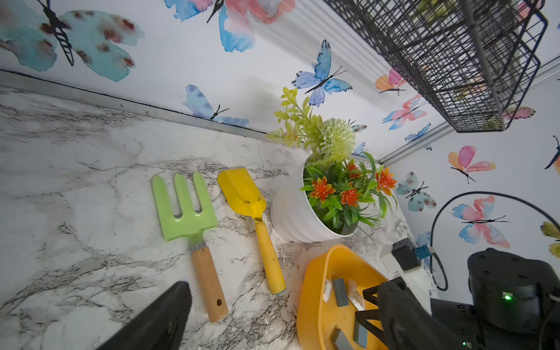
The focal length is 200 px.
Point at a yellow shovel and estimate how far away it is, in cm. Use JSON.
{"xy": [246, 199], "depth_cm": 31.3}
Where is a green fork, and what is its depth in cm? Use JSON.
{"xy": [189, 226], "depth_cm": 26.8}
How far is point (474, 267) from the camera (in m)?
0.229
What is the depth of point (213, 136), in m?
0.362
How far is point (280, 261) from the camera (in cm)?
33.9
